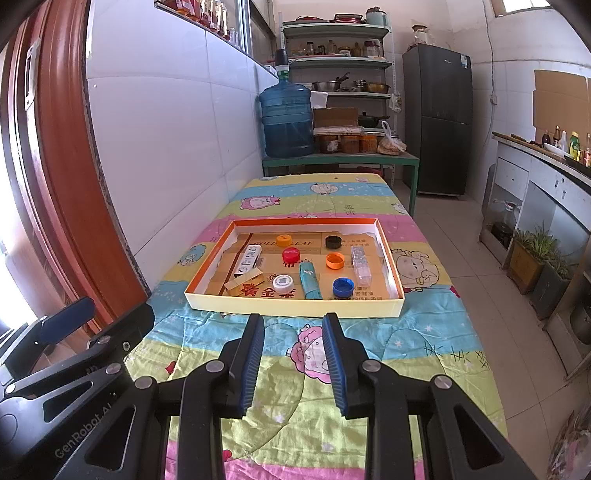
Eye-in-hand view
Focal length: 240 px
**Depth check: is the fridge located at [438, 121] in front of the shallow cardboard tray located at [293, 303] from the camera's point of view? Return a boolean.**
False

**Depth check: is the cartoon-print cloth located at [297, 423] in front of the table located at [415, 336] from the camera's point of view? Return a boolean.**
True

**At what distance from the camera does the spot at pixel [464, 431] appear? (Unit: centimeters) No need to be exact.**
Roughly 4 cm.

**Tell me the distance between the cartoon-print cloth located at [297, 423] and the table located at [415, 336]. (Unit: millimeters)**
The distance is about 175 mm.

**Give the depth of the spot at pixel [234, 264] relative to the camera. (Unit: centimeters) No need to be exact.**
The depth is 41 cm.

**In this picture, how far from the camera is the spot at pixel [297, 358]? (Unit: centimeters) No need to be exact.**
The camera is 25 cm from the spot at pixel [297, 358].

